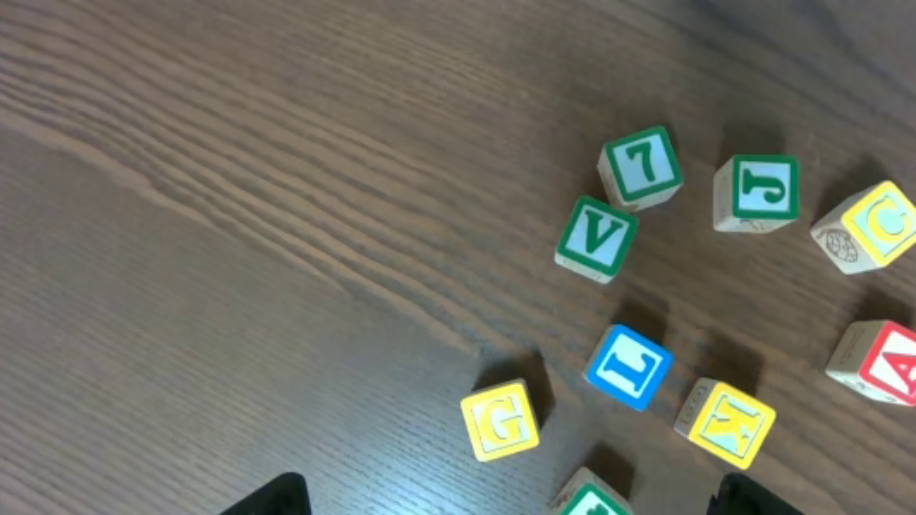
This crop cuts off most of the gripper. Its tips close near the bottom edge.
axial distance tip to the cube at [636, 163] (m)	0.191
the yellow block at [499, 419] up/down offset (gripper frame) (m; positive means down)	+0.085
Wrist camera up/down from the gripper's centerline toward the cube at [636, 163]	up
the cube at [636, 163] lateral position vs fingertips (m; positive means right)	+0.061
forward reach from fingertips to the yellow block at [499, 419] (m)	0.136
